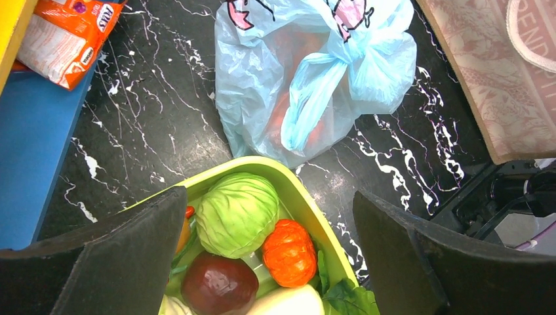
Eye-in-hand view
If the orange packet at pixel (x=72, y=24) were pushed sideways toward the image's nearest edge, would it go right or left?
Left.

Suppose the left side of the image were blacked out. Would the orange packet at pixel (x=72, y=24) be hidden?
Yes.

